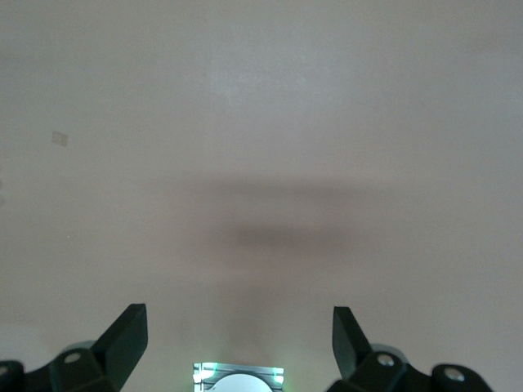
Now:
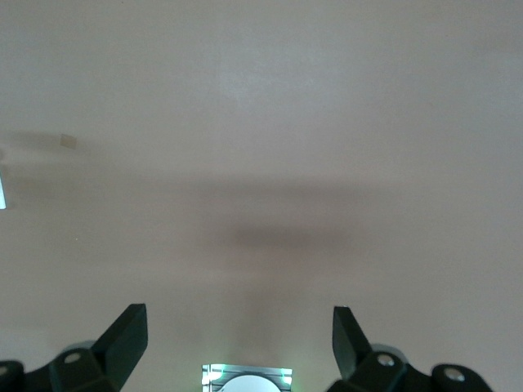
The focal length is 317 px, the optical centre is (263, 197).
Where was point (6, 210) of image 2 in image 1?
out of view
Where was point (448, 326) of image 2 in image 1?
[440, 326]
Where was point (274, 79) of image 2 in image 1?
[265, 77]
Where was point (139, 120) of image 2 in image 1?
[130, 118]
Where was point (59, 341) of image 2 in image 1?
[51, 339]
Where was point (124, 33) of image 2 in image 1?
[115, 30]
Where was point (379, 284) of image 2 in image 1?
[371, 284]
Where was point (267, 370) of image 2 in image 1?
[259, 369]
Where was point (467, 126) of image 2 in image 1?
[459, 125]
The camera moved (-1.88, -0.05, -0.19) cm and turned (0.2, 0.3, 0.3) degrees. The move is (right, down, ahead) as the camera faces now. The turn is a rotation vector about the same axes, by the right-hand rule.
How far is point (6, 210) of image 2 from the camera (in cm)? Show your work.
Same point in image 1: out of view, so can't triangulate
Depth by eye ≈ 62.0 cm
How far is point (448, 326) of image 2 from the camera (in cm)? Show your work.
Same point in image 1: (440, 326)
Lens distortion: small
Corrected for the turn = (440, 326) rotated by (-0.2, -0.3, -0.3) degrees = (439, 326)
Disparity in x = 439 − 448 = -9 px, too small to triangulate
Depth by eye ≈ 65.1 cm
